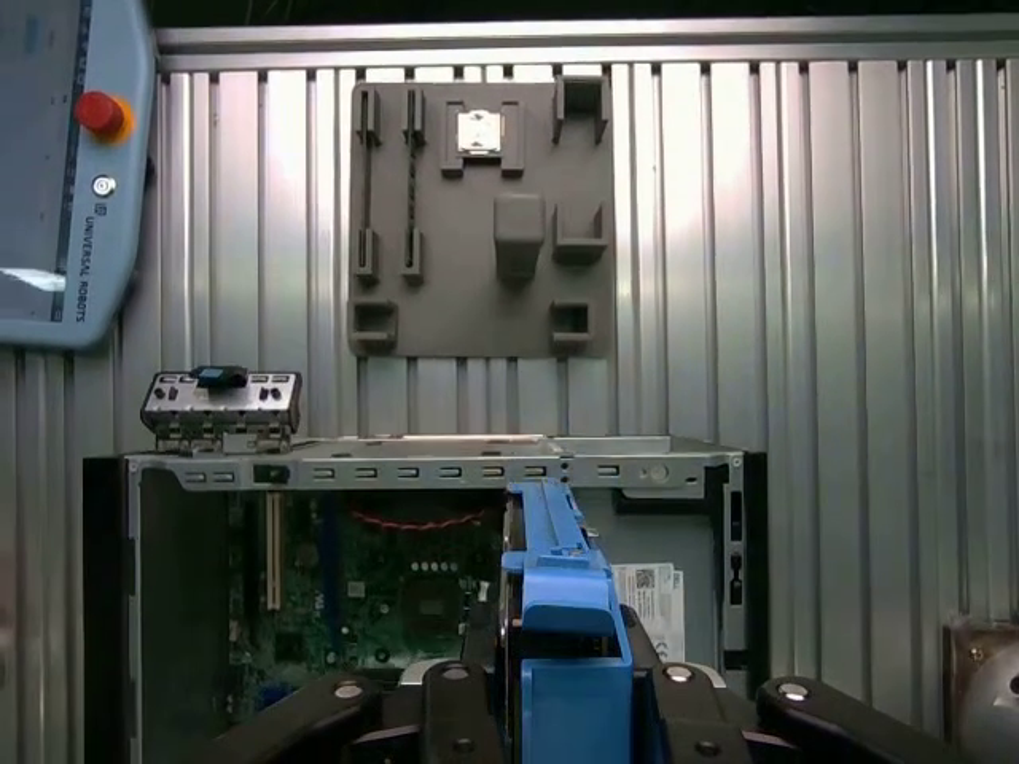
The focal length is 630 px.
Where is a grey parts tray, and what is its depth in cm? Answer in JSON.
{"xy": [500, 237], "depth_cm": 35.8}
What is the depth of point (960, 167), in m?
0.505
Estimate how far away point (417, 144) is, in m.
0.491
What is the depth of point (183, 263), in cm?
50.4
